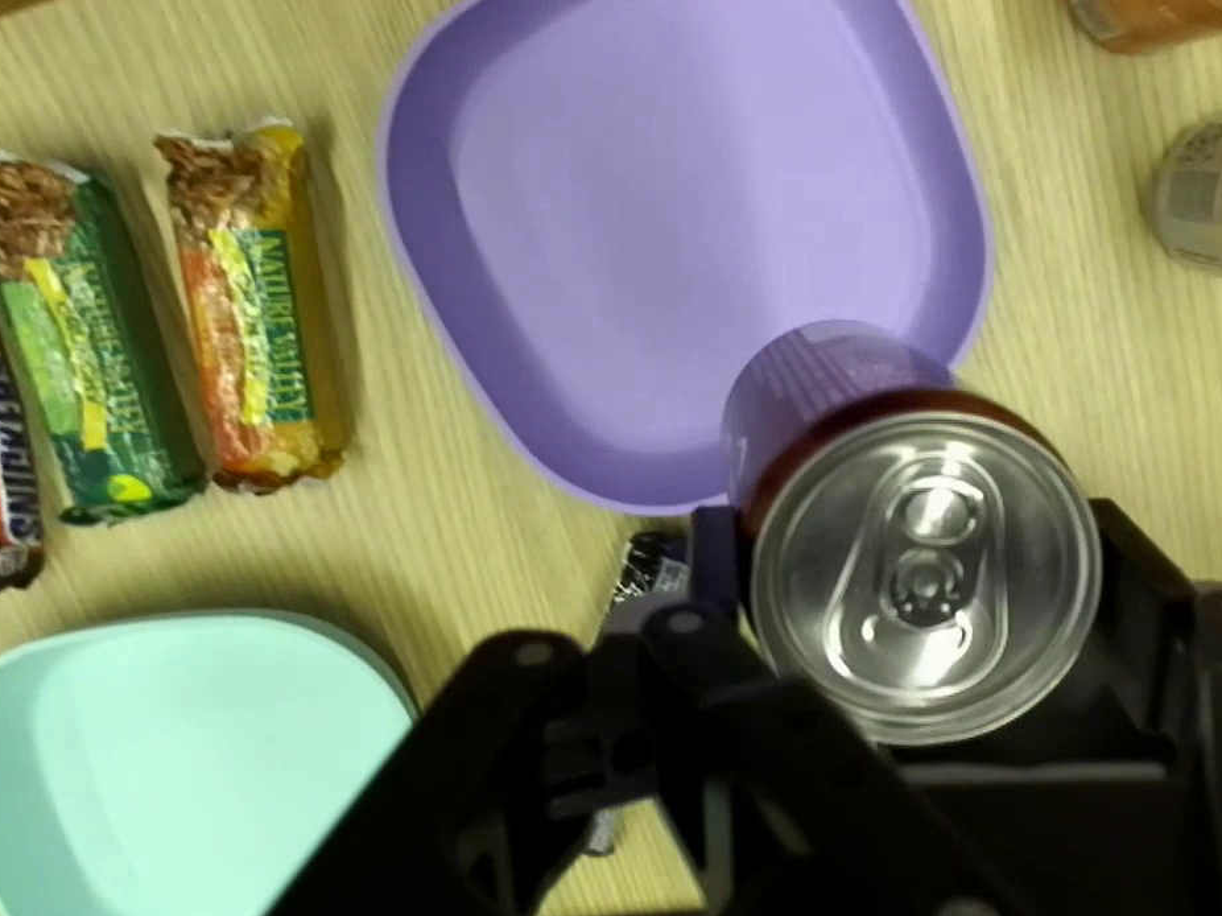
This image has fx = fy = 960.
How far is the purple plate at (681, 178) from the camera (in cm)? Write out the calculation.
True span ~ 18.3 cm
Edges: (444, 335), (931, 58)
Span in the image = sqrt((931 - 444)**2 + (335 - 58)**2) = 560 px
Depth = focal length * true span / span in the image = 960 * 18.3 / 560 = 31.4 cm
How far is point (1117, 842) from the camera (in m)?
0.086
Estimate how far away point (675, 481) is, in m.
0.354
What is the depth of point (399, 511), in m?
0.375
